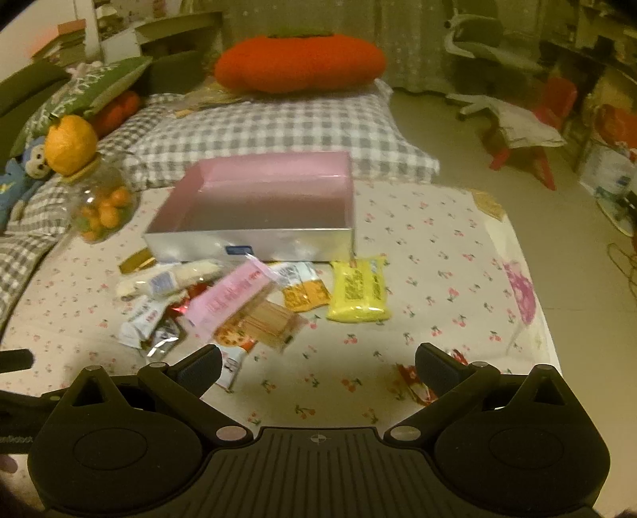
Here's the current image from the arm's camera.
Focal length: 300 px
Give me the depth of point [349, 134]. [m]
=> 0.435 meters
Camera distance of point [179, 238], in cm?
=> 31.3 centimeters
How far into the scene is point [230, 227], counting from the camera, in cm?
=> 38.6 centimeters
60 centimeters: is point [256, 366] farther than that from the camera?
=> No
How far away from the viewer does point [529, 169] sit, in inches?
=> 42.6 inches
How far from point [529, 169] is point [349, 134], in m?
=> 1.179 meters
